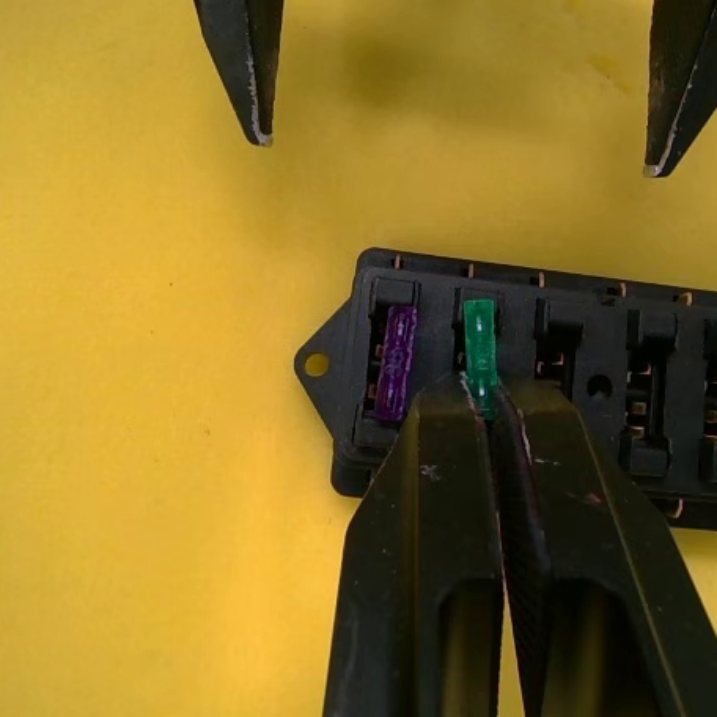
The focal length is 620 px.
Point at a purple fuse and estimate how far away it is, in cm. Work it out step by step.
Position in the image: (395, 364)
Opposite edges: (388, 421), (402, 306)
Span in pixels = √((402 − 388)² + (421 − 306)²) = 116 px
Physical span ≈ 2.1 cm
Distance = focal length × physical span / span in pixels = 620 × 2.1 / 116 = 11.2 cm
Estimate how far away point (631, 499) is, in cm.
6.7
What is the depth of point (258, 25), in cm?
10.5
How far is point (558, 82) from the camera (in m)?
0.150
